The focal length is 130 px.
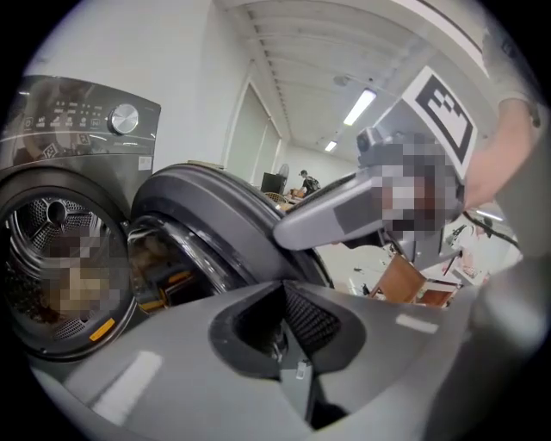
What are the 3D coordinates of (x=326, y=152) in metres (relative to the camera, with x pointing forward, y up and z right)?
(4.755, 2.775, 1.975)

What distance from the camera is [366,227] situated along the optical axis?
70 mm

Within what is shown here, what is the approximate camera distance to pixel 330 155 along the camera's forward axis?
15.740 feet

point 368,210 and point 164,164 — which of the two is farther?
point 164,164

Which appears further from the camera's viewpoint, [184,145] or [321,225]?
[184,145]

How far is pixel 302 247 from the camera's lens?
0.285 ft

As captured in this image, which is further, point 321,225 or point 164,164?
point 164,164

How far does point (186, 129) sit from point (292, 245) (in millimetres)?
1440

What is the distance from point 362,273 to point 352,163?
4739mm

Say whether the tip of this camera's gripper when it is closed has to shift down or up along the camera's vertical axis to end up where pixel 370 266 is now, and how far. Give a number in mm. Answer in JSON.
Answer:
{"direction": "down", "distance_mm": 767}

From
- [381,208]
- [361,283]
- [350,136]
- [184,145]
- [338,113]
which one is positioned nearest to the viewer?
[381,208]

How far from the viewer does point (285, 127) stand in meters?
3.898

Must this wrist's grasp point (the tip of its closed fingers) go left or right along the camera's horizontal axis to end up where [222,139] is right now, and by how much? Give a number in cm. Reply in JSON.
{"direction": "left", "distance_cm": 73.4}

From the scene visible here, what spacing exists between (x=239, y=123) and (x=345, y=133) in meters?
3.092

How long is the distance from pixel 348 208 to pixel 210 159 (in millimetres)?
1738

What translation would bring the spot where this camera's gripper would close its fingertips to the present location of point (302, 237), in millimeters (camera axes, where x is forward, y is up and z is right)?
(-26, 42, 8)

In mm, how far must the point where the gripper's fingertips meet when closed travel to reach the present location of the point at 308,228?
57

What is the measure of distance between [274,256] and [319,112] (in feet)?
12.259

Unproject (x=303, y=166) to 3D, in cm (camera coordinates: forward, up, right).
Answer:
(502.4, 218.2, 103.2)

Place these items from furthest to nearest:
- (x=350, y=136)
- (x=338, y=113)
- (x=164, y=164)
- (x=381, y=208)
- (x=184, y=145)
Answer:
(x=350, y=136) > (x=338, y=113) > (x=184, y=145) > (x=164, y=164) > (x=381, y=208)

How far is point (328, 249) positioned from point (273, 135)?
12.382 feet

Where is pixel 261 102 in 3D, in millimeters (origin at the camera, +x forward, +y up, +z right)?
(2172, 2498, -357)

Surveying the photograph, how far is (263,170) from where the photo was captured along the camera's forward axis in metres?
4.019

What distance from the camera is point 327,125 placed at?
9.881ft

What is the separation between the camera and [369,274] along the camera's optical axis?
169.1 cm

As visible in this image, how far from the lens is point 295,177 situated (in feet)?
16.834

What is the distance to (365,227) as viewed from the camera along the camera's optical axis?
7.0 centimetres
